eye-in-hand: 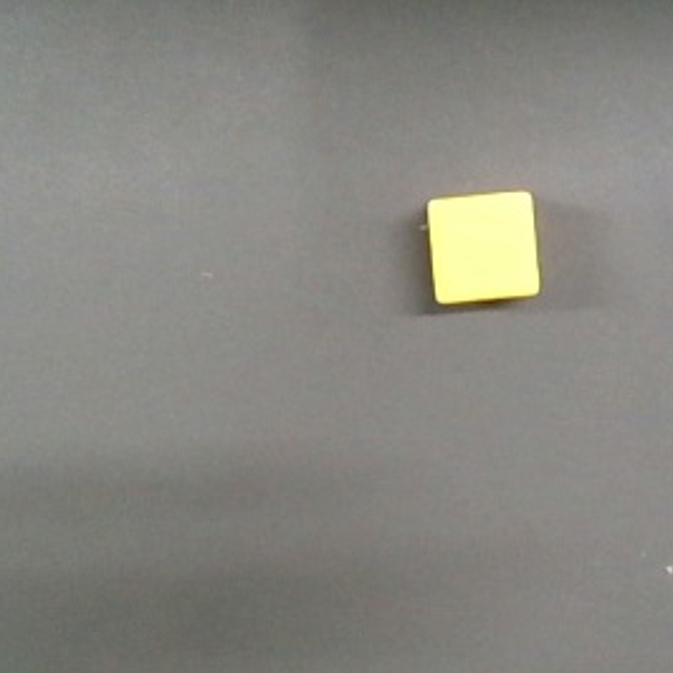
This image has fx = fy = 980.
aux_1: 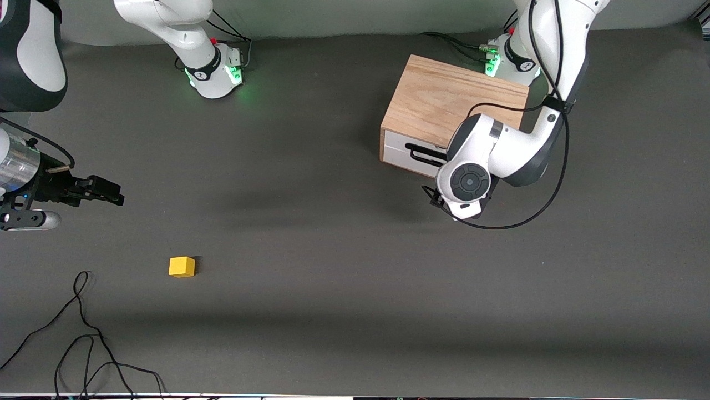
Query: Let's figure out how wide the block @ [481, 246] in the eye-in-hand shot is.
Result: Looks like 0.055m.
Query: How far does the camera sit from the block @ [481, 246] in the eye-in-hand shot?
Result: The camera is 0.472m from the block @ [481, 246] in the eye-in-hand shot.
